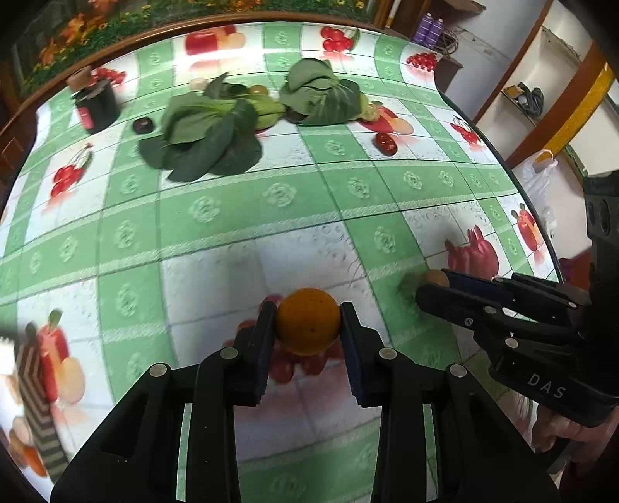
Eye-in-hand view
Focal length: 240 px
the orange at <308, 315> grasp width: 3.0 cm
